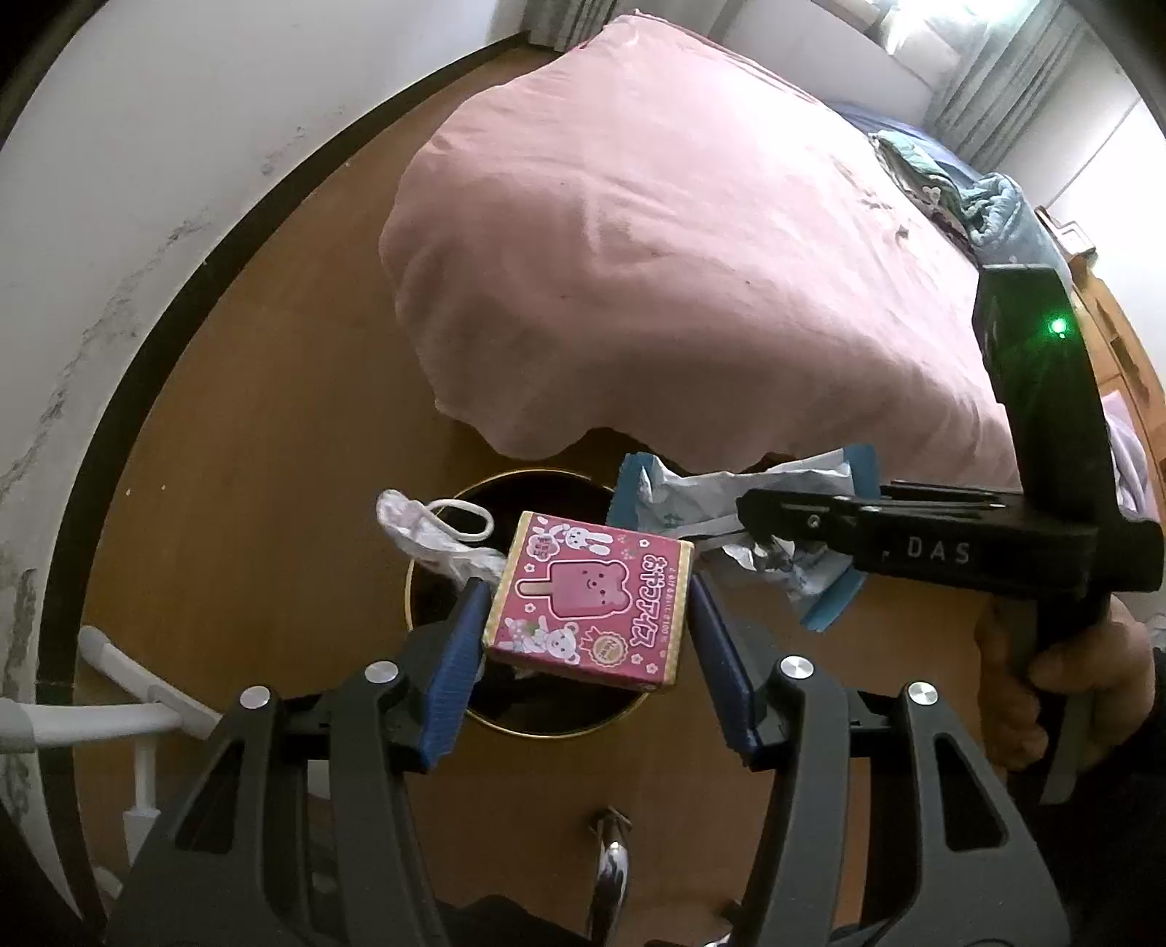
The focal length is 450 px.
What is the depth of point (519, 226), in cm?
30.5
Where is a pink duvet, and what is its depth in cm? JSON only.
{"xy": [641, 238], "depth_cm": 31.9}
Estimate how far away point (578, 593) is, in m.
0.114
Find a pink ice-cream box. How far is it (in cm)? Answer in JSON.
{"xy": [589, 599], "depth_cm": 11.4}
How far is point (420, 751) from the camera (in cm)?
6.0
